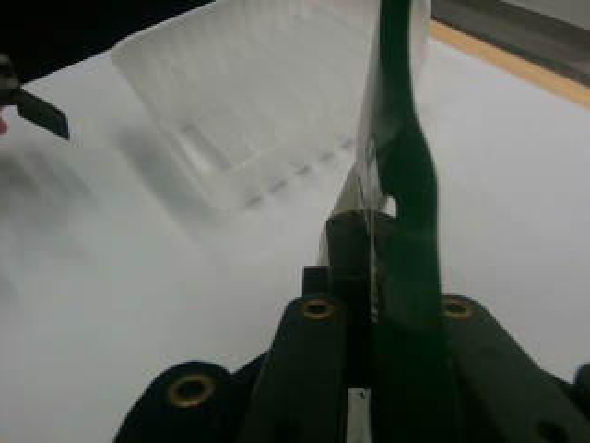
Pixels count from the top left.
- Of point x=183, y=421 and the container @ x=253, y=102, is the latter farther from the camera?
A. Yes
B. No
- A
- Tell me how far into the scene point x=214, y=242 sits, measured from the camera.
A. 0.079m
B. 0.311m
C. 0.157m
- B
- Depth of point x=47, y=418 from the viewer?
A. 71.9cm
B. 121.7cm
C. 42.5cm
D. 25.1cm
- D
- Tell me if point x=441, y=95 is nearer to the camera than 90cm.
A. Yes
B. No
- A
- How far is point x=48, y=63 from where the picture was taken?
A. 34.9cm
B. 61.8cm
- B
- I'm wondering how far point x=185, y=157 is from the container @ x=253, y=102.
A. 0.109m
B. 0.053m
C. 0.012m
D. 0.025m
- A
